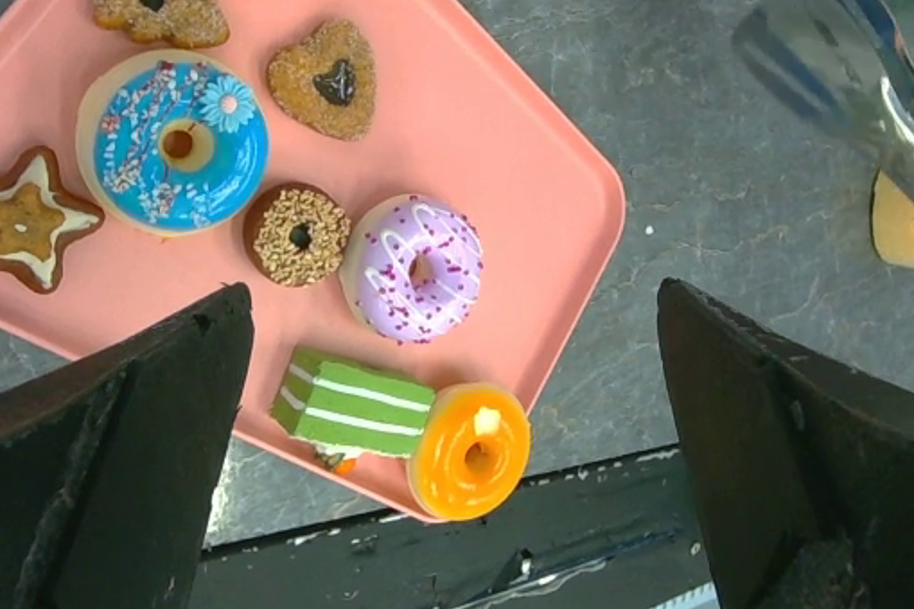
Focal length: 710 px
**Question:** If image x increased to the left instead, would the x of the star-shaped toy cookie at pixel column 17, row 216 minus the x of the blue-glazed toy donut be positive or negative?
**Answer:** Positive.

**Question:** To help someone find the heart cookie at pixel column 320, row 79, should I tell them to look left of the blue-glazed toy donut in the image?
**Answer:** No.

**Question:** Should a planner that only sees the right half of the picture be able to grasp the star-shaped toy cookie at pixel column 17, row 216?
**Answer:** No.

